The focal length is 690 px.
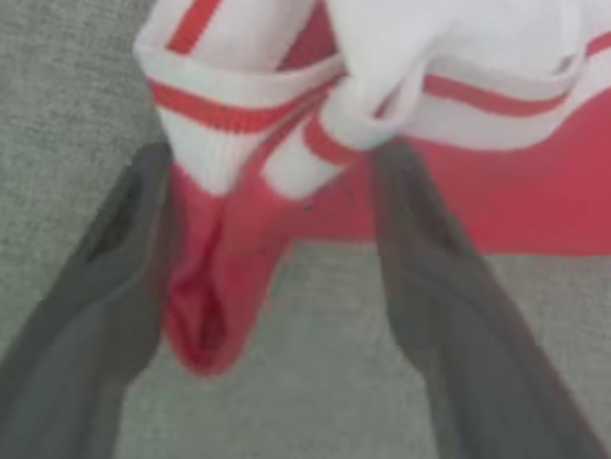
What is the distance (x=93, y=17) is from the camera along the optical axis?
119mm

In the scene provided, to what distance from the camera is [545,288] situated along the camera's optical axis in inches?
6.54

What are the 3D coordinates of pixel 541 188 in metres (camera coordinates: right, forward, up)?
(0.052, 0.153, 0.009)

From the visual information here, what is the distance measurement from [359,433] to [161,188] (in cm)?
8.2

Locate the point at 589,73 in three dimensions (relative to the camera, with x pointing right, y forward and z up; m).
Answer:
(0.061, 0.143, 0.033)

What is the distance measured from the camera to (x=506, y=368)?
0.07 meters

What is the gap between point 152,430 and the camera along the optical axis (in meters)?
0.14

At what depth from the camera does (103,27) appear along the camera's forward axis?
120 mm

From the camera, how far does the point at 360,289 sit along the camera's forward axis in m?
0.15

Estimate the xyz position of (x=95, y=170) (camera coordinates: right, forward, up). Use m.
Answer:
(-0.039, 0.127, 0.011)

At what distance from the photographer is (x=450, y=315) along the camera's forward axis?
7.9 centimetres

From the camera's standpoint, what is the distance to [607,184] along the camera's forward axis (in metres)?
0.16

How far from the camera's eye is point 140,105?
127 mm

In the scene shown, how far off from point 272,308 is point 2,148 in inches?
2.36
